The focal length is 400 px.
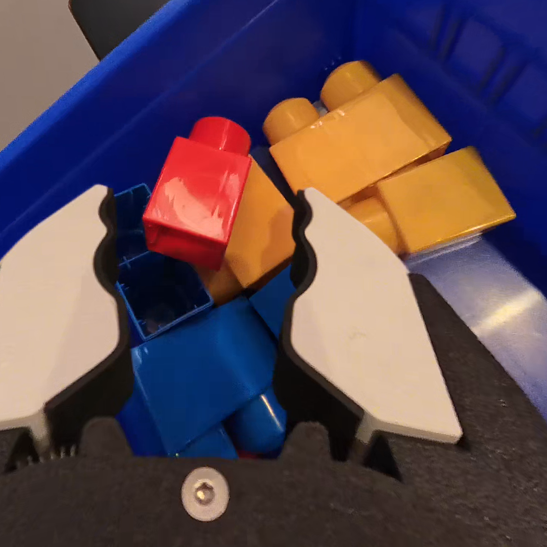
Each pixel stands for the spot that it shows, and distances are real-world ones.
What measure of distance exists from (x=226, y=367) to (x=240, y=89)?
11.6 centimetres

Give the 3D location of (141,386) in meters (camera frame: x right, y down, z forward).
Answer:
(-0.048, 0.039, 0.141)

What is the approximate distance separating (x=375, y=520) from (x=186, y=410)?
10.3cm

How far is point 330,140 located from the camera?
172mm

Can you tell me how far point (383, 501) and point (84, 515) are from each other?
1.43 inches

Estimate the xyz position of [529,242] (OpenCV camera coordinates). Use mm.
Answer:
(104, -16, 187)

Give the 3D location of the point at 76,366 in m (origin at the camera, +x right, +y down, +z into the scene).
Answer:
(-0.035, 0.016, 0.067)

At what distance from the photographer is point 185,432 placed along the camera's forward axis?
0.471ft

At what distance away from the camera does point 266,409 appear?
0.17 meters

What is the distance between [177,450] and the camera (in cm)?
14.0

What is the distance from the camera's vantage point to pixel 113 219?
11.5 centimetres

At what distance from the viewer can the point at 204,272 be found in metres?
0.18

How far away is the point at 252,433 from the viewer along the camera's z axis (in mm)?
166

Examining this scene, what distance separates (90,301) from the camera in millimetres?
78

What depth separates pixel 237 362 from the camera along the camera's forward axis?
165mm
